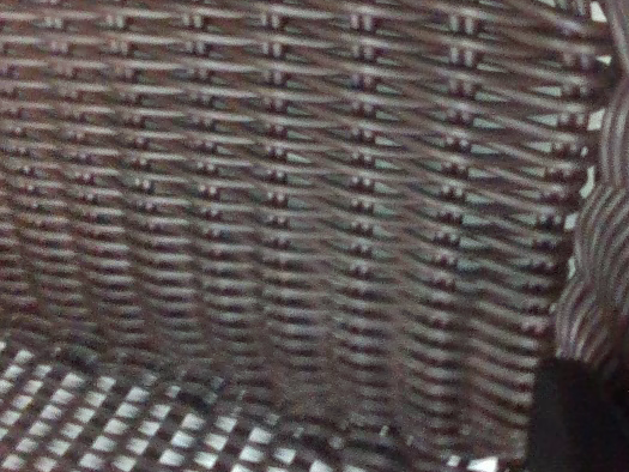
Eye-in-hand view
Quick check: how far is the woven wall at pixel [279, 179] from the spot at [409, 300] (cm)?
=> The distance is about 4.7cm.
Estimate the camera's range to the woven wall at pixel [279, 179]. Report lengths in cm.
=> Roughly 19.5cm.
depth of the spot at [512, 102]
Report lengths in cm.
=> Around 16.2cm.
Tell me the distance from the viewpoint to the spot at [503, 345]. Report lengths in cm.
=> Approximately 18.6cm.
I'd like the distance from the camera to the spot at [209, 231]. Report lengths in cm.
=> About 21.1cm.
